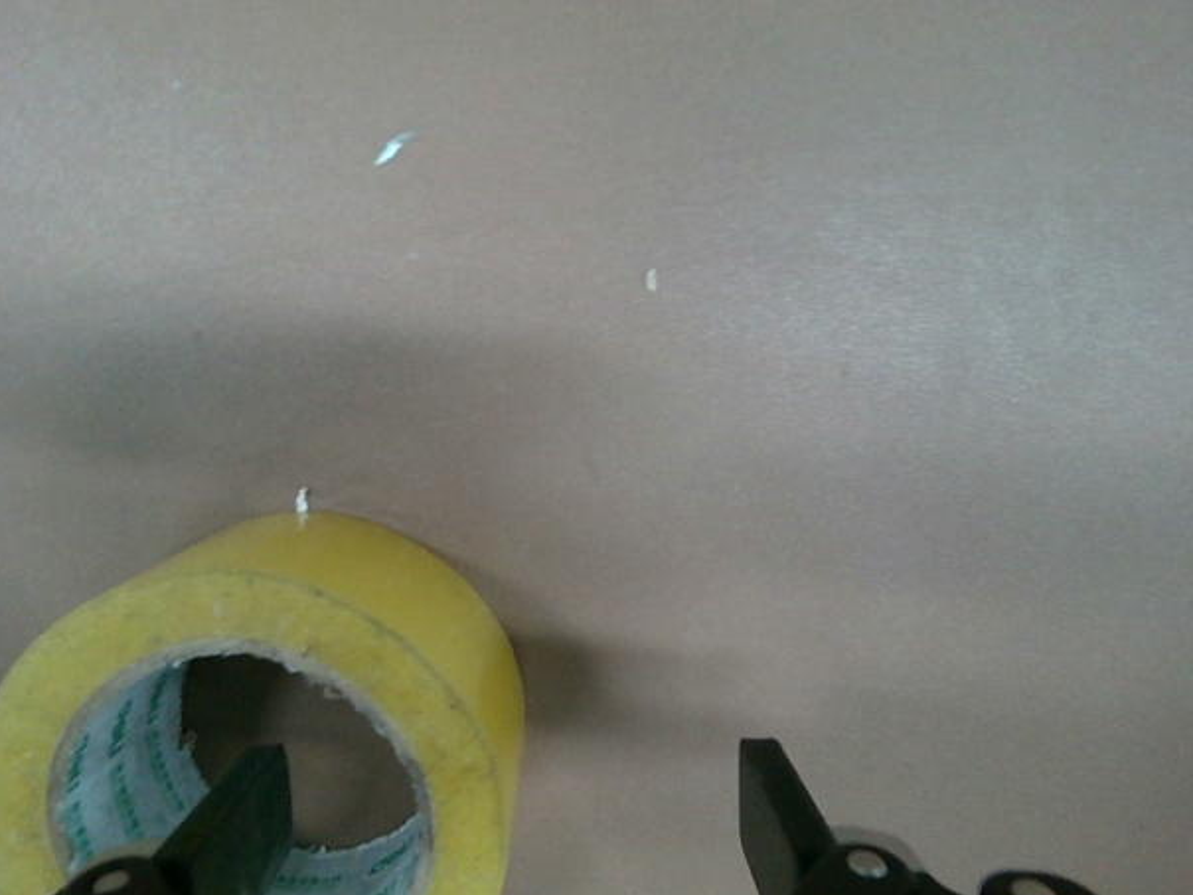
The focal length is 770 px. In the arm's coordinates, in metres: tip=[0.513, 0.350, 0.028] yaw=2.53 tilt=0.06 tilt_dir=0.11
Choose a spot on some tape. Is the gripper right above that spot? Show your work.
Tape: at (83, 771)
Going straight down, the gripper lands at: (515, 755)
Error right in the image ≈ -0.091 m
Error up in the image ≈ -0.001 m
Image right, in the arm's axes = (cos(yaw), sin(yaw)) = (cos(2.53), sin(2.53)) = (-0.819, 0.574)
Image up, in the arm's axes = (-sin(yaw), cos(yaw)) = (-0.574, -0.819)
Move = error right * image right + error up * image up = -0.091 * (-0.819, 0.574) + (-0.001) * (-0.574, -0.819) = (0.075, -0.051) m
Goal = tip + move = (0.513, 0.350) + (0.075, -0.051) = (0.588, 0.299) m
Distance to move = sqrt(0.075^2 + (-0.051)^2) = 0.091 m
Lined up (within 0.02 m)? 0.091 >= 0.02, so no
